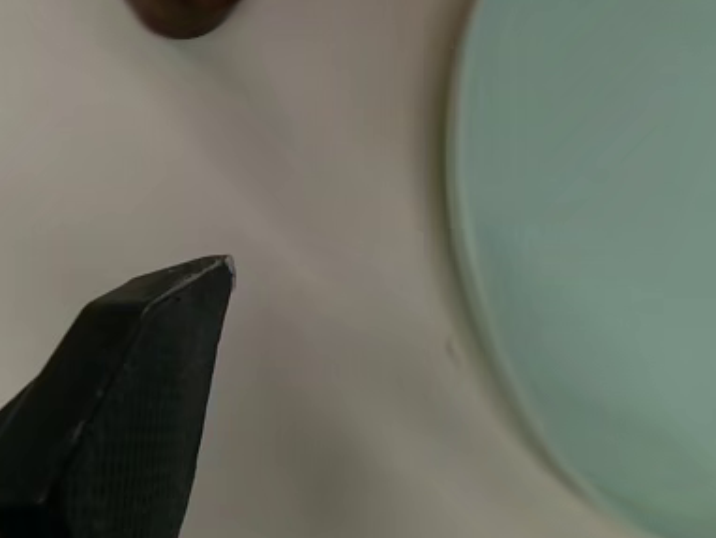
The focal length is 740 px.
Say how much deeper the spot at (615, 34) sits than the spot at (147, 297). 11.4 cm.
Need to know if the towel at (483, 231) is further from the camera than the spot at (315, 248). Not in this picture.
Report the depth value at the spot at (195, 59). 15.5 cm.
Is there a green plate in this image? Yes.
